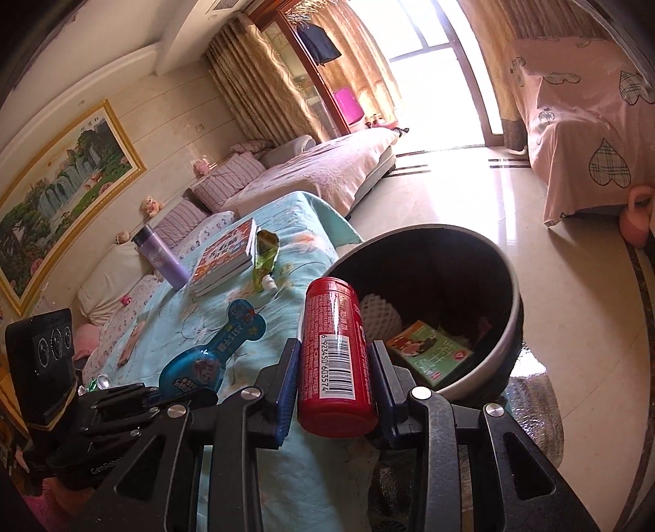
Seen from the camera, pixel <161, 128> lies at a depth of 186 centimeters.
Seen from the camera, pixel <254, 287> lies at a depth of 40 centimeters.
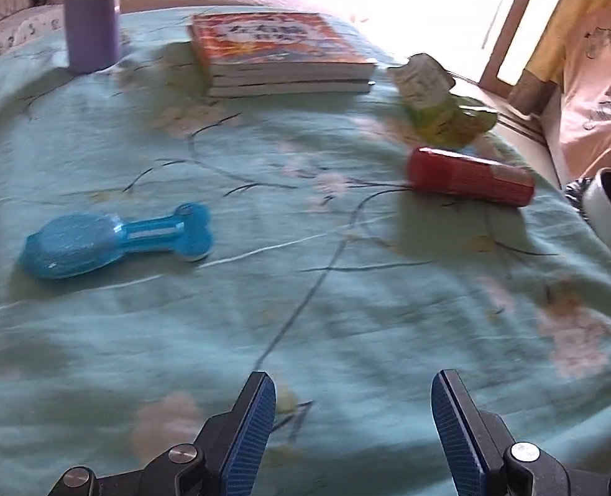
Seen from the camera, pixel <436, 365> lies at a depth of 16 centimeters.
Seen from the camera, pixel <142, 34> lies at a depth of 41 centimeters.
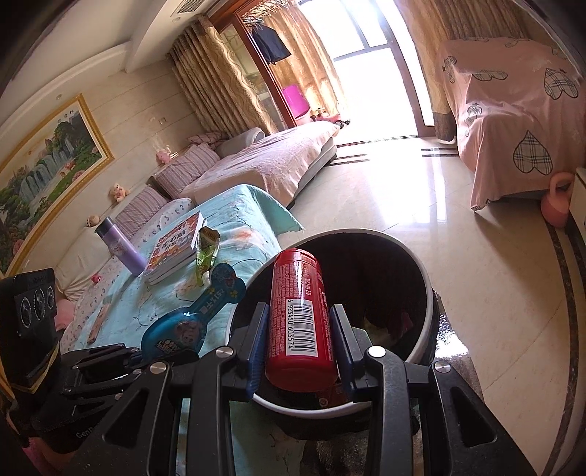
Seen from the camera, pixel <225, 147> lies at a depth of 232 centimeters.
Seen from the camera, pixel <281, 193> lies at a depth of 134 centimeters.
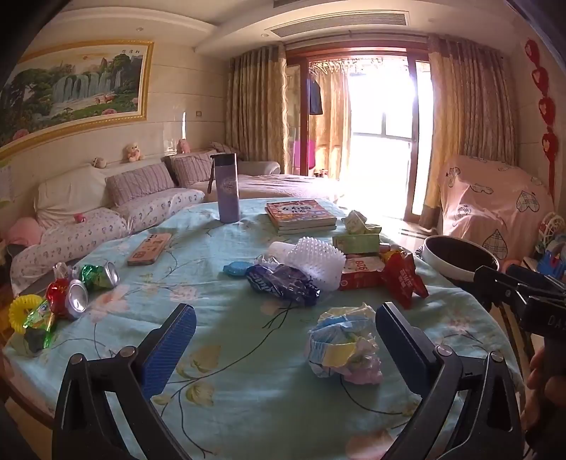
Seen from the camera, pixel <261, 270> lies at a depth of 29 centimeters.
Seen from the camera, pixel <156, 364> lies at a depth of 6 centimeters.
